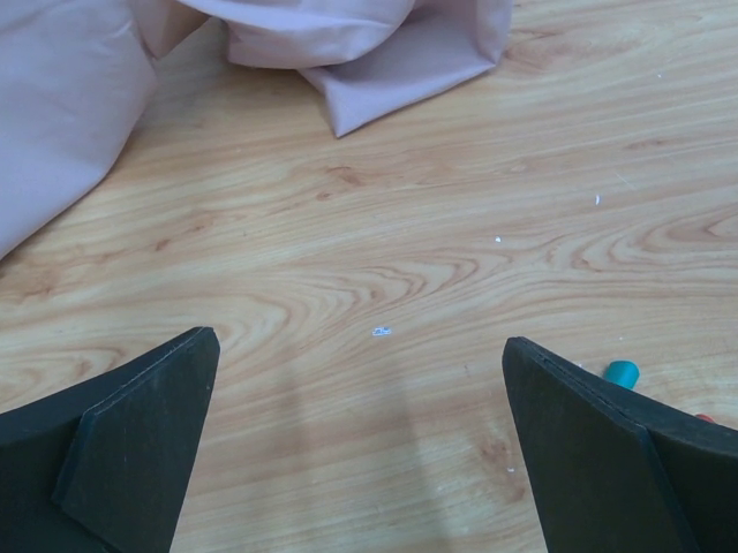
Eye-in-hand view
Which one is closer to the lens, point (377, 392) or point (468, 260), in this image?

Point (377, 392)

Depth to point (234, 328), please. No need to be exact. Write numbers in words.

Twenty-five centimetres

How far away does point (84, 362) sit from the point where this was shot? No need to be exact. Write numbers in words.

Twenty-four centimetres

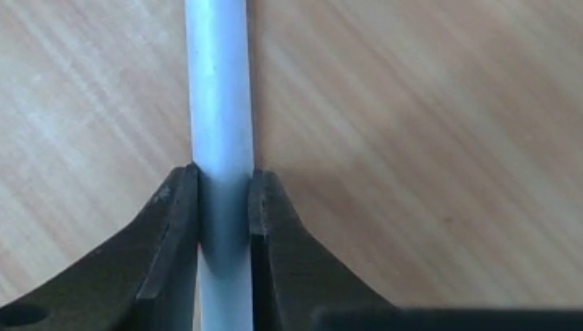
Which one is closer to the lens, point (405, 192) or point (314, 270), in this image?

Point (314, 270)

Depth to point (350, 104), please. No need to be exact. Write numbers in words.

Fifteen centimetres

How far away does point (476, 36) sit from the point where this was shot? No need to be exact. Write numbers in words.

Fourteen centimetres

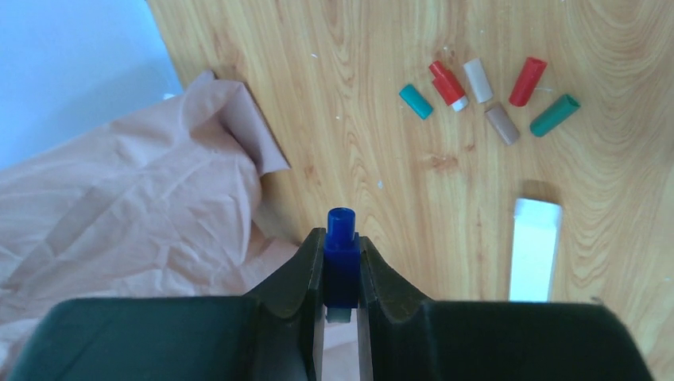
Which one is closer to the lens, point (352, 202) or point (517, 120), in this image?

Point (517, 120)

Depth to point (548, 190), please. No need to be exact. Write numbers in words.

Twenty-six centimetres

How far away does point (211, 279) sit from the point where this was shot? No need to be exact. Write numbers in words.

Forty centimetres

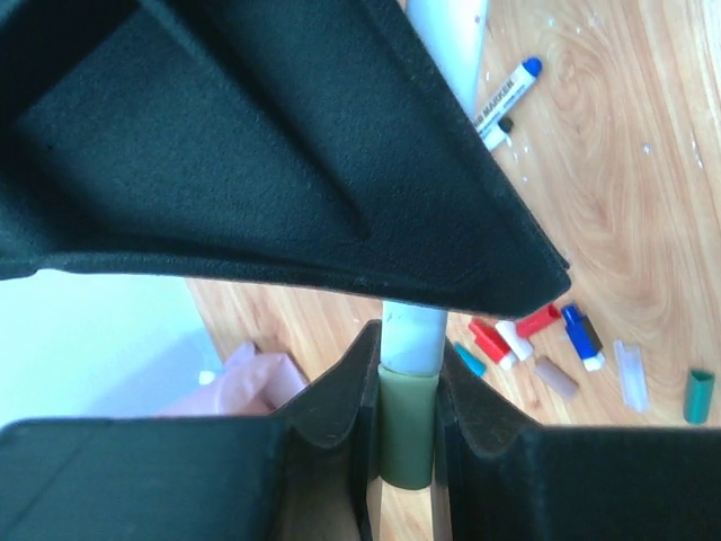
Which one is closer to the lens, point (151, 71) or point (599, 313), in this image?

Point (151, 71)

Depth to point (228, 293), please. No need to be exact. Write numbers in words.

Fifty-eight centimetres

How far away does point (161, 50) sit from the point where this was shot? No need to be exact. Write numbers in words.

Seven centimetres

